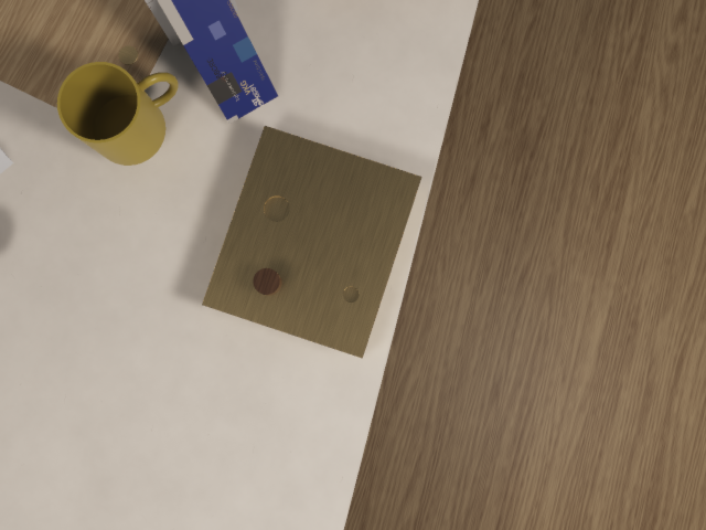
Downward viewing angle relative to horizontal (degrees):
85 deg
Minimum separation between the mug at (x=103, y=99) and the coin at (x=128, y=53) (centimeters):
3.5 centimetres
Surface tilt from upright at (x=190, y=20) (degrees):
42 deg
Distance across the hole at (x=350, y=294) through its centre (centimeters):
1.8 centimetres
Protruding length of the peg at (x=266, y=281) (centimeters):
2.2 centimetres
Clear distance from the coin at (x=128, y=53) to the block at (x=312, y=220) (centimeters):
18.1 centimetres
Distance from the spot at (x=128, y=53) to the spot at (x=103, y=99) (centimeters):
6.7 centimetres
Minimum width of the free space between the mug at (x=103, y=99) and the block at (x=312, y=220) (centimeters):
10.6 centimetres
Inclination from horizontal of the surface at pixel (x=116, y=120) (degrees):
0 deg
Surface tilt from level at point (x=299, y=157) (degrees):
0 deg
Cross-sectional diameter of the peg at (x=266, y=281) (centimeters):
2.9 centimetres
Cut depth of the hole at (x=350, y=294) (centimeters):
0.6 centimetres
